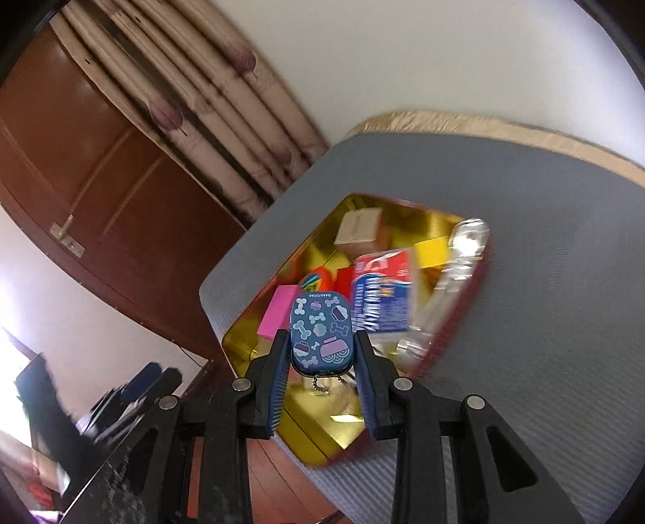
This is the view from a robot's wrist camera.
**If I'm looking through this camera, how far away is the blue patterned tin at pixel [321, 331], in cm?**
11cm

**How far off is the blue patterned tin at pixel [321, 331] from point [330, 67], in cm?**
63cm

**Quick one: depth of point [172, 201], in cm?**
73cm

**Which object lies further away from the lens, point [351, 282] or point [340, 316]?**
Point [351, 282]

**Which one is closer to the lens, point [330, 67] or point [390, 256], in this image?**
Point [390, 256]

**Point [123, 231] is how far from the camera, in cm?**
65cm

